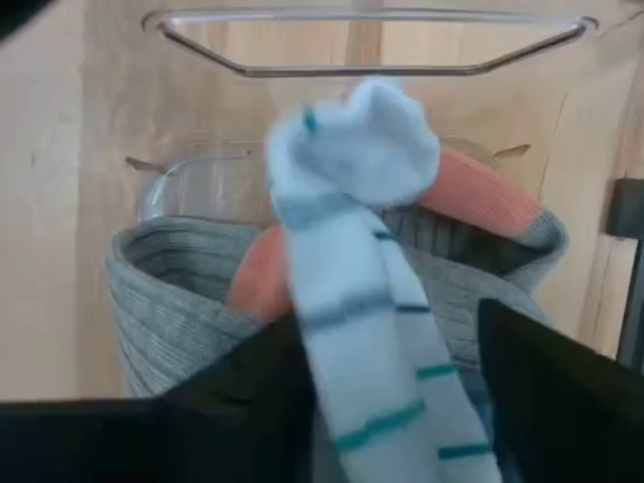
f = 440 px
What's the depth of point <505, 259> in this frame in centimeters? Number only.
15.0
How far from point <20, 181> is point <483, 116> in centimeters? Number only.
17.6
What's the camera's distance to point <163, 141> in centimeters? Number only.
16.6
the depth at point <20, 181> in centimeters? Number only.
16.4
